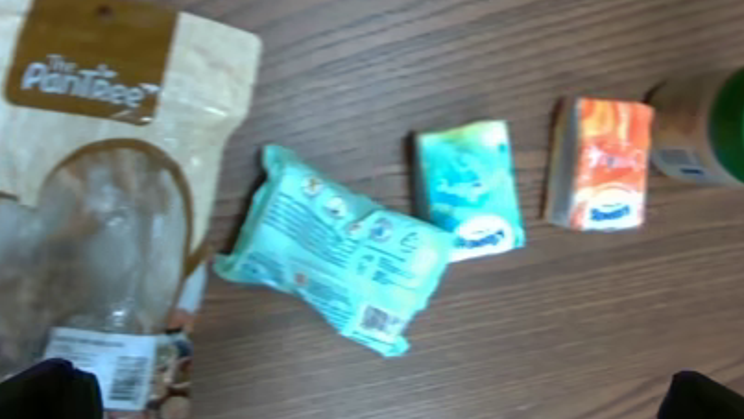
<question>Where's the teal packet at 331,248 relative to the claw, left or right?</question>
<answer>left</answer>
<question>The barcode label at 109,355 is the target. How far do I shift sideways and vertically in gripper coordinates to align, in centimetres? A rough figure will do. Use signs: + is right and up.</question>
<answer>[-13, -13]</answer>
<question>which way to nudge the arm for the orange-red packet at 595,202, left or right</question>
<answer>right</answer>
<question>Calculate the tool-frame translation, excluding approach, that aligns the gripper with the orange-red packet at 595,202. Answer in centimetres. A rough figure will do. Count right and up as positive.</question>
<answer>[13, -9]</answer>
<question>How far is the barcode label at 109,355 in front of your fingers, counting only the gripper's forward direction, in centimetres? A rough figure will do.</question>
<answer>15</answer>
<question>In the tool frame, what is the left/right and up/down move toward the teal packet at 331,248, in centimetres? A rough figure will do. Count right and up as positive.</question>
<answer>[-2, -10]</answer>
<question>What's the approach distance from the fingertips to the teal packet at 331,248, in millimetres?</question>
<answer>201</answer>
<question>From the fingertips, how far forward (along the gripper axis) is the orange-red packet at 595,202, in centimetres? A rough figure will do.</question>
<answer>23</answer>
